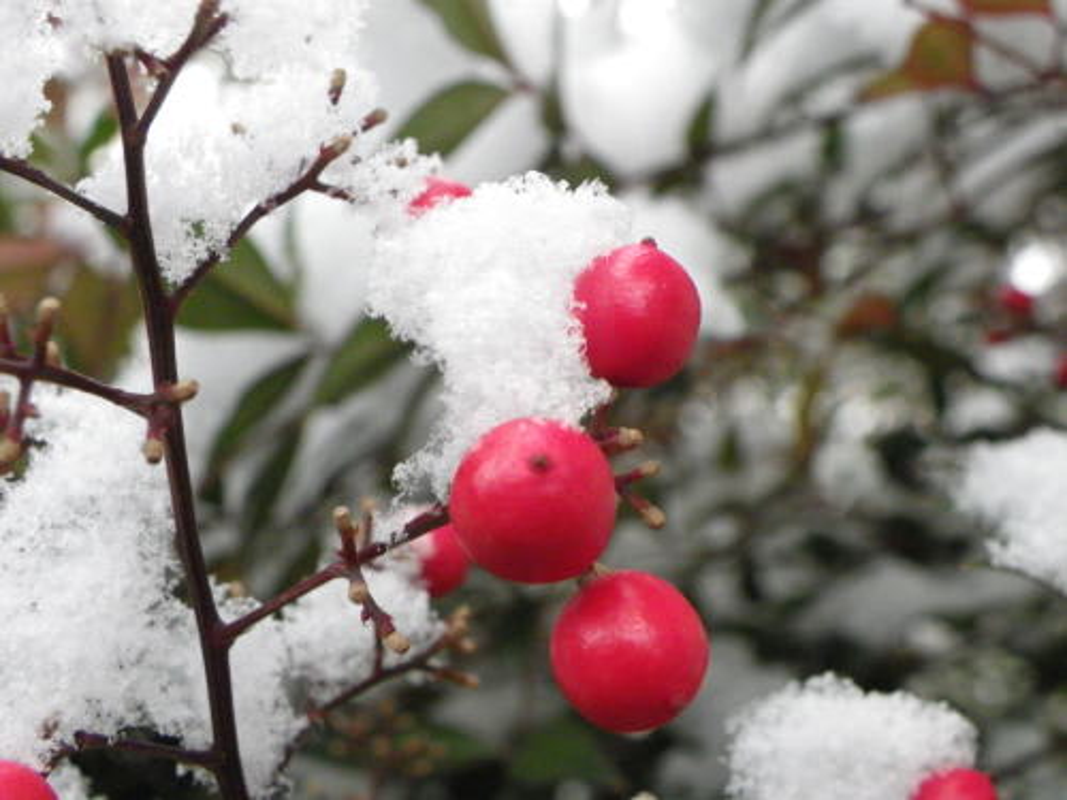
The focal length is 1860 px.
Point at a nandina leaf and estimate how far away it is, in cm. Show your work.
Position in the image: (255, 410)
Opposite edges: (208, 470), (299, 355)
Apparent size = √((299 − 208)² + (470 − 355)²) = 147 px
Physical size ≈ 1.2 cm
Depth = focal length × physical size ÷ apparent size = 1860 × 1.2 ÷ 147 = 15.2 cm
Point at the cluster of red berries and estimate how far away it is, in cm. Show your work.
Position in the image: (572, 504)
Opposite edges: (581, 274), (594, 722)
Apparent size = √((594 − 581)² + (722 − 274)²) = 448 px
Physical size ≈ 2.3 cm
Depth = focal length × physical size ÷ apparent size = 1860 × 2.3 ÷ 448 = 9.5 cm
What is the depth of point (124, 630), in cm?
10.6
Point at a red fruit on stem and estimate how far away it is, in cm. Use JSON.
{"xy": [534, 502], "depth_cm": 8.9}
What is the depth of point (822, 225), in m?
0.203
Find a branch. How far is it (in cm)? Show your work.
Position in the image: (274, 205)
Opposite edges: (171, 299), (383, 112)
Apparent size = √((383 − 171)² + (299 − 112)²) = 283 px
Physical size ≈ 1.5 cm
Depth = focal length × physical size ÷ apparent size = 1860 × 1.5 ÷ 283 = 9.9 cm
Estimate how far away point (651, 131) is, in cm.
18.4
